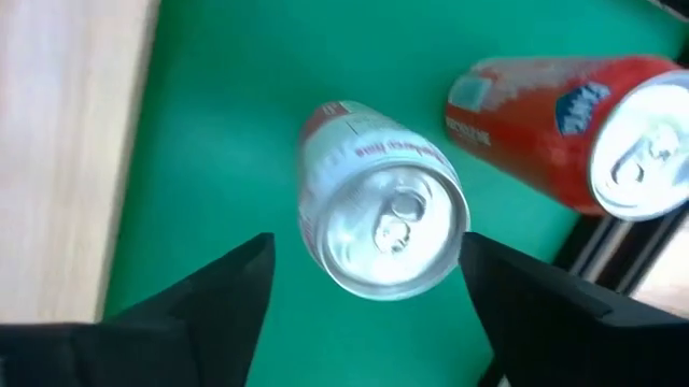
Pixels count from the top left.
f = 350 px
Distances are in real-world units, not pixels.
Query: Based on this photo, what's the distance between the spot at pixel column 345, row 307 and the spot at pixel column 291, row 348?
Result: 59 millimetres
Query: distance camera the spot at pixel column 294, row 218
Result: 247 millimetres
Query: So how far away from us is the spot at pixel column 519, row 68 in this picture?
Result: 175 millimetres
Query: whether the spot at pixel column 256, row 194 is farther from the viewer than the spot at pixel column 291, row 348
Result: nope
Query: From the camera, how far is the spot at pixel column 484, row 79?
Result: 194 millimetres
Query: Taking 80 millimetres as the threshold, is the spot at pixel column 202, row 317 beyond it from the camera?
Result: nope
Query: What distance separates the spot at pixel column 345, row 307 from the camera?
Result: 283 millimetres
